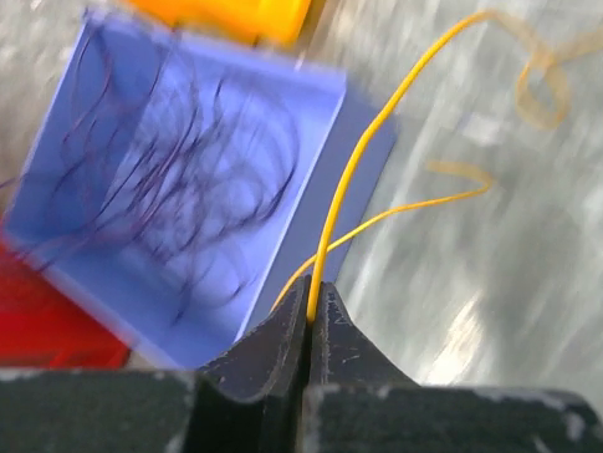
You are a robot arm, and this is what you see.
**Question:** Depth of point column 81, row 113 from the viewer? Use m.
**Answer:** 0.367

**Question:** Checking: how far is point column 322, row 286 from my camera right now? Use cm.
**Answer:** 13.5

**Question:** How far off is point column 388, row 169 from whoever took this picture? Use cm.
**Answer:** 28.8

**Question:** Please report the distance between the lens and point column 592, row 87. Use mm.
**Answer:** 236

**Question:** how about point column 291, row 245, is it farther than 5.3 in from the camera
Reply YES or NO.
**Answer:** YES

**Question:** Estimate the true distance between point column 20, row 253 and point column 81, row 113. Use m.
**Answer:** 0.116

